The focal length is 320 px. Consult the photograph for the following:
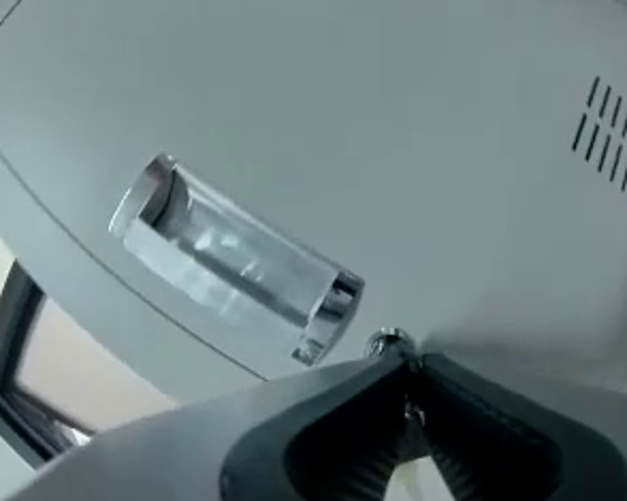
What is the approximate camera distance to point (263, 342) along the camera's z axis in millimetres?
139

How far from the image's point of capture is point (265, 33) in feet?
0.469

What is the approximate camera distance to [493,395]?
7.6 centimetres

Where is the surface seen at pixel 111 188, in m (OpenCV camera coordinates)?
(-0.094, -0.025, 0.144)

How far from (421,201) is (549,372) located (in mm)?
113

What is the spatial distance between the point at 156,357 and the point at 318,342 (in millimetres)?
71

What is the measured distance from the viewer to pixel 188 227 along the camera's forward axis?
5.56 inches

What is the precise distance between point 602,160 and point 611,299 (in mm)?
85

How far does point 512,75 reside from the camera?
137 mm

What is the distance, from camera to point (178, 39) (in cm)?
14.5

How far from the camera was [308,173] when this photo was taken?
14.1cm

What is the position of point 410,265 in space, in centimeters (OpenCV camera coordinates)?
(4.2, 0.7, 13.8)

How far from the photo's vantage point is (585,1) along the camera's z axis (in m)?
0.134

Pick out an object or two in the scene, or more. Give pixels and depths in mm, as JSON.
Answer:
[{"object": "lock key", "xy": [387, 342], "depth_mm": 137}]

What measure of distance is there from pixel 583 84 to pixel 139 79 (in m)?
0.255
